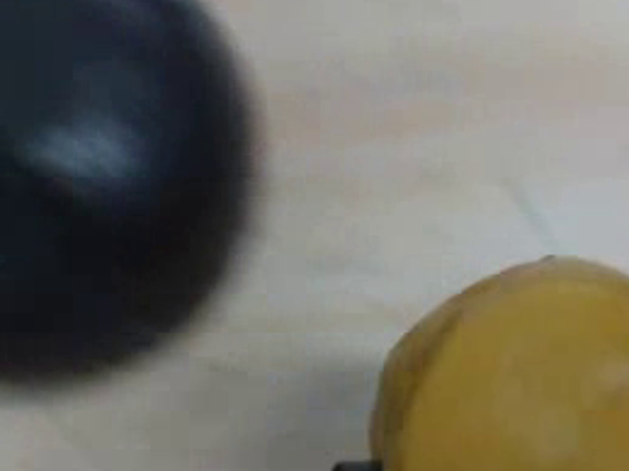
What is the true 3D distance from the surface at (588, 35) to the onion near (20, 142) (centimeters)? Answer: 12.1 centimeters.
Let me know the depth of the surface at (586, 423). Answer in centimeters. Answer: 16.1 centimeters.
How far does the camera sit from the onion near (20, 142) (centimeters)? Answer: 21.7 centimeters.
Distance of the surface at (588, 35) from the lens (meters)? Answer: 0.288 meters.
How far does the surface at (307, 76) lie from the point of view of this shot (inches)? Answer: 11.3 inches.
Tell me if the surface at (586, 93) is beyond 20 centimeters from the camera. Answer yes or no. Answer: Yes.
